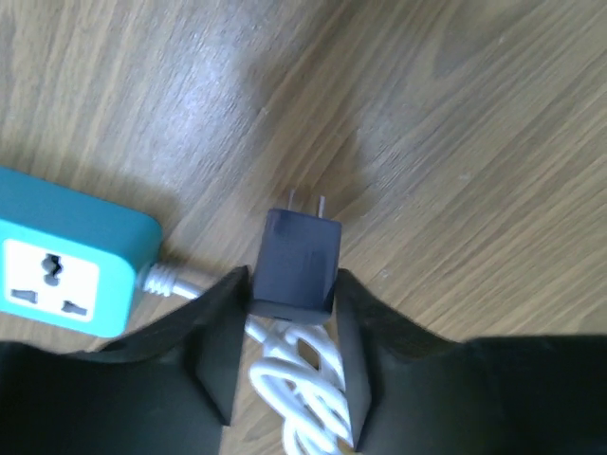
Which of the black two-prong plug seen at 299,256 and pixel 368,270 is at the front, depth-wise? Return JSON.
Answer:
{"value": "black two-prong plug seen at 299,256"}
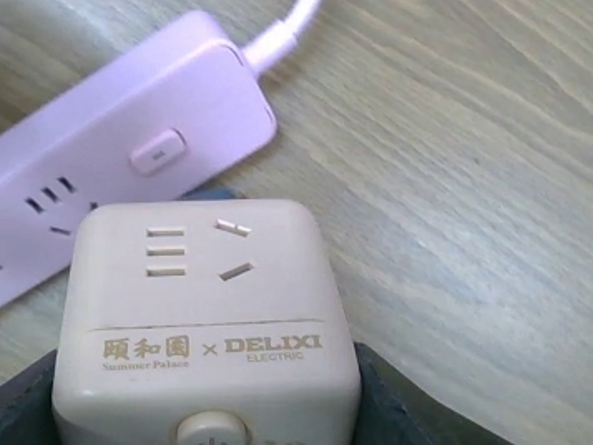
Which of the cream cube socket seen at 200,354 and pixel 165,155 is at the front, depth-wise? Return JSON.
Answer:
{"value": "cream cube socket seen at 200,354"}
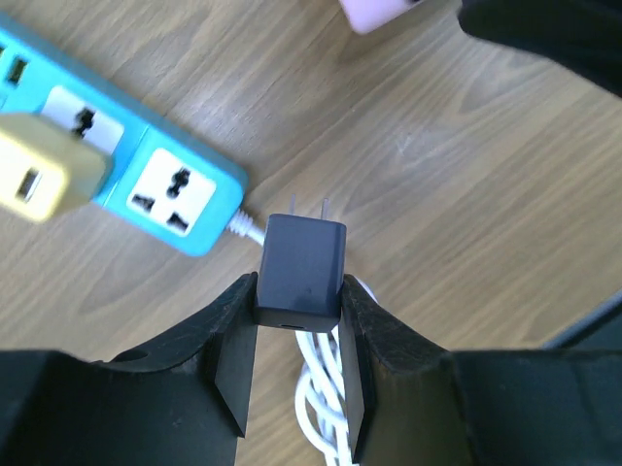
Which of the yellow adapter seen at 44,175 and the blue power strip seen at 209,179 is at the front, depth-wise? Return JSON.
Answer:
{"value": "yellow adapter"}
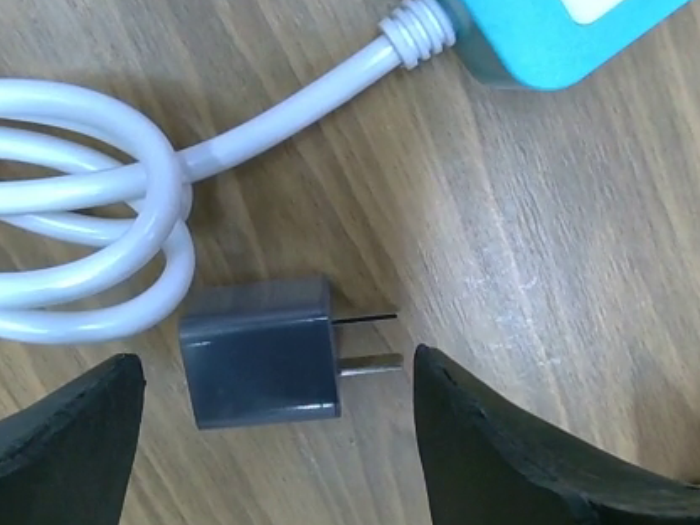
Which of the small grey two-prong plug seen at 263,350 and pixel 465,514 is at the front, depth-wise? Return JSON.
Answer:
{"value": "pixel 465,514"}
